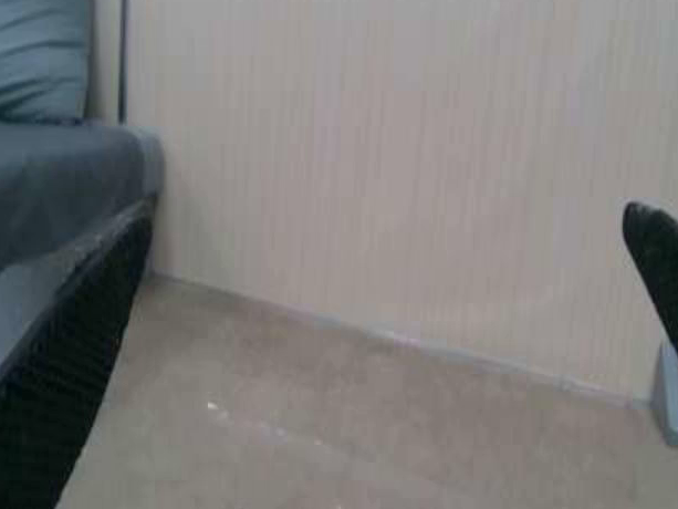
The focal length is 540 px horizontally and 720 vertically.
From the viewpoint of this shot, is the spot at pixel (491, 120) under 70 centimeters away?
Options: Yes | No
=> No
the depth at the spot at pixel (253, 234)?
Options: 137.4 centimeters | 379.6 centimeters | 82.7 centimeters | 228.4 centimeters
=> 137.4 centimeters
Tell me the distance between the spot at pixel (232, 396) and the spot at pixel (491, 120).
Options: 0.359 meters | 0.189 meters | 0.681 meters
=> 0.681 meters
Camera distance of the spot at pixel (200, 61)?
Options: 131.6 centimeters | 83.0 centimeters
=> 131.6 centimeters
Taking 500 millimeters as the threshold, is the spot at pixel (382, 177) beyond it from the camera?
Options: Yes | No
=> Yes
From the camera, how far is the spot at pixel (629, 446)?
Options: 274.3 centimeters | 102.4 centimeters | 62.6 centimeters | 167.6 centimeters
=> 102.4 centimeters
